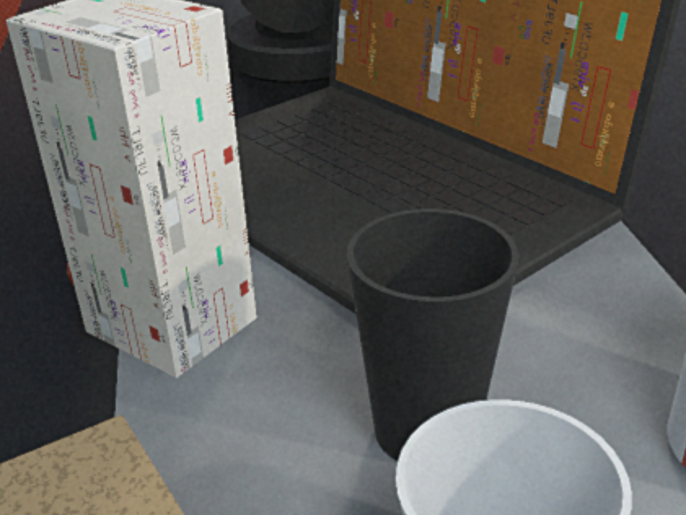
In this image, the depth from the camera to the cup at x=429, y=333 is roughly 36.5 cm.
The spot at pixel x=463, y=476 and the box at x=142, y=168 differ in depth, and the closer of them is the spot at pixel x=463, y=476.
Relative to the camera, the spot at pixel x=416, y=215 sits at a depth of 41.6 cm.
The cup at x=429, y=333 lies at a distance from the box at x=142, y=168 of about 16.2 cm.
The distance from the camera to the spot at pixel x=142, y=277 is 45.9 cm.
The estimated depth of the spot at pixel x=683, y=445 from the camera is 40.8 cm.
